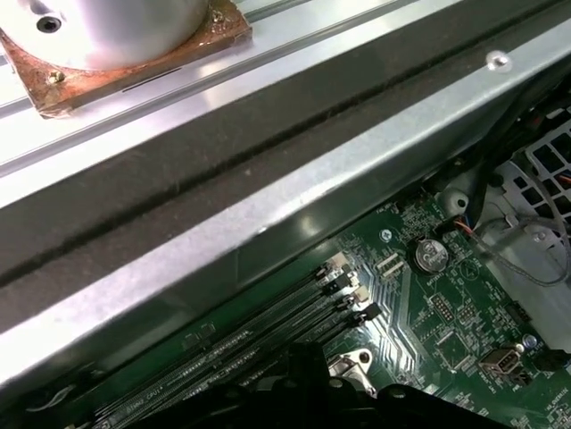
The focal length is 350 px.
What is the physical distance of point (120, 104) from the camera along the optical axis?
23.9 centimetres

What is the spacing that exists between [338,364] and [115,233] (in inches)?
6.51

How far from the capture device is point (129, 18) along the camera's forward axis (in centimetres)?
21.6

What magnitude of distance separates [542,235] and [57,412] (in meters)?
0.298

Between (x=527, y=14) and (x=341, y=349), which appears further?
(x=341, y=349)

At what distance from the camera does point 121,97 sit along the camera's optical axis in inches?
9.46

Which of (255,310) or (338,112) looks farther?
(255,310)

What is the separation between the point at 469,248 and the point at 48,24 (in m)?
0.298

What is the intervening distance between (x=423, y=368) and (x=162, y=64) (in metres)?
0.254

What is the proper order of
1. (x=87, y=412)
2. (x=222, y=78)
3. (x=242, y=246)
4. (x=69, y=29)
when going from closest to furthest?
(x=242, y=246), (x=87, y=412), (x=69, y=29), (x=222, y=78)

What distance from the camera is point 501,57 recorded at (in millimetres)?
62

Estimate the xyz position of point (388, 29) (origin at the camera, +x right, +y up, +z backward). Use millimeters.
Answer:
(87, 160, -296)

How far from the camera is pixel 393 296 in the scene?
0.654 feet

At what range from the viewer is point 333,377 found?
0.369 ft

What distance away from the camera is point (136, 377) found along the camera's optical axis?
0.552 feet

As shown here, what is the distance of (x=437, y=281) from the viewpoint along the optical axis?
0.206 m

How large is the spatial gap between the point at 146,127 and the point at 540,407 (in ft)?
0.947

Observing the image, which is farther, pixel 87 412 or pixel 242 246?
pixel 87 412

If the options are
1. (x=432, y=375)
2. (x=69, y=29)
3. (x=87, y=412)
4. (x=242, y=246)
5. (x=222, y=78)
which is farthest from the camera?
(x=222, y=78)

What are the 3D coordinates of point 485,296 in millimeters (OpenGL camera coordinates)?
(118, -46, -207)

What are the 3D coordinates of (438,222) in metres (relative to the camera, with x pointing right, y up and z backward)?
(0.095, -0.003, -0.219)

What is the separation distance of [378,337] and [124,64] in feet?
0.776

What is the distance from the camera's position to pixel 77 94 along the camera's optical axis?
227mm
